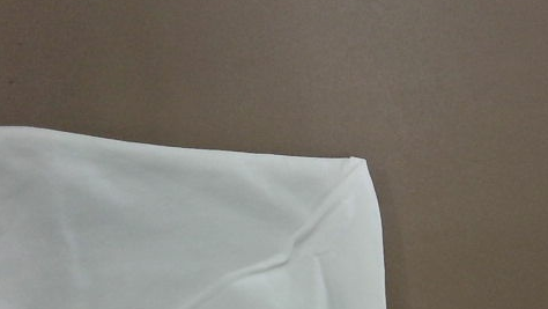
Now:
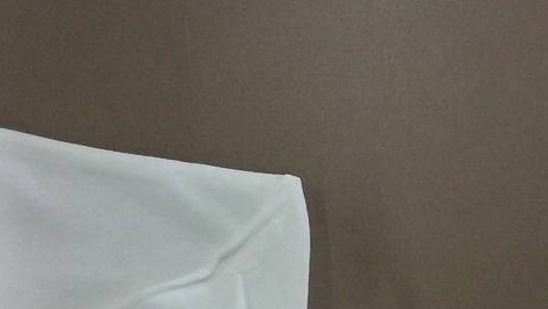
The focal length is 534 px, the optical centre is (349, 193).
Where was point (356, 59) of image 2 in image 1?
[407, 44]
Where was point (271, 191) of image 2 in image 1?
[338, 175]
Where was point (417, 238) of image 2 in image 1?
[484, 212]
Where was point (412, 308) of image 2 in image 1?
[486, 280]
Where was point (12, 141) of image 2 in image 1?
[81, 144]
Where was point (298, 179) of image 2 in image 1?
[364, 161]
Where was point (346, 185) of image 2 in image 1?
[410, 165]
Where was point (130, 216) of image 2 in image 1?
[203, 209]
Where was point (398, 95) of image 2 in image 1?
[451, 76]
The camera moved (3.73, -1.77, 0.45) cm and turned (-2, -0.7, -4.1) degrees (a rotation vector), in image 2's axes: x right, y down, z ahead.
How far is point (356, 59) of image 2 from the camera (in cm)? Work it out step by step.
Match in image 1: (407, 44)
Lens distortion: small
Without the rotation = (407, 44) rotated by (2, 0.7, 4.1) degrees = (426, 28)
Parallax in x = 426 - 356 = 70 px
Pixels from centre = 426 - 349 = 77 px
Depth = (focal length × move right - pixels from centre × move ahead) / parallax = (534 × 3.73 - 77 × 0.45) / 70 = (1991.82 - 34.65) / 70 = 1957.17 / 70 = 28.0 cm
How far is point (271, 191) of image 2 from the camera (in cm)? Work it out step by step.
Match in image 1: (338, 175)
Lens distortion: small
Without the rotation = (338, 175) rotated by (2, 0.7, 4.1) degrees = (346, 156)
Parallax in x = 346 - 271 = 75 px
Pixels from centre = 346 - 349 = -3 px
Depth = (focal length × move right - pixels from centre × move ahead) / parallax = (534 × 3.73 - (-3) × 0.45) / 75 = (1991.82 - (-1.35)) / 75 = 1993.17 / 75 = 26.6 cm
